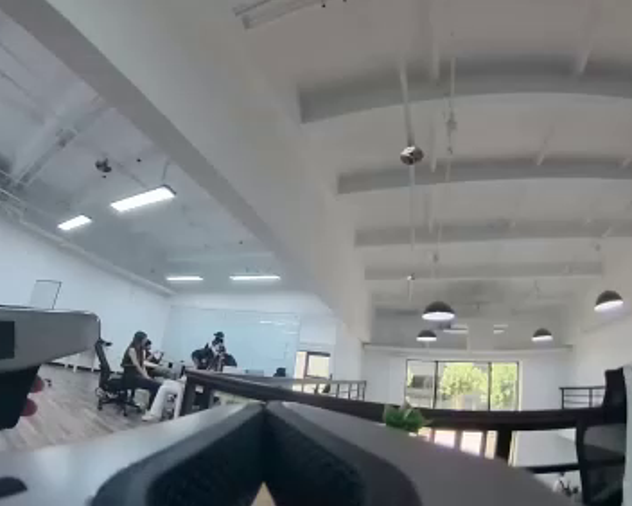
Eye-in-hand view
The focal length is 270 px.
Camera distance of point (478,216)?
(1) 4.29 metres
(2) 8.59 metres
(1)
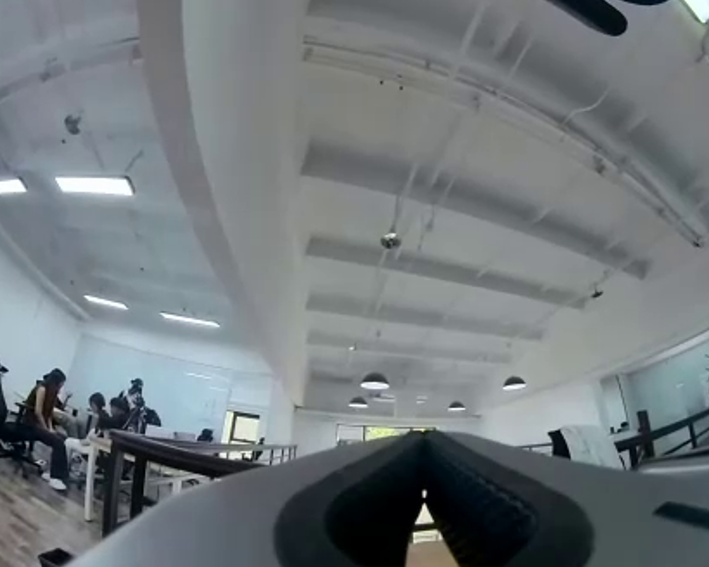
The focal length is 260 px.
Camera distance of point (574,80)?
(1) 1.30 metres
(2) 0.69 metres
(1)
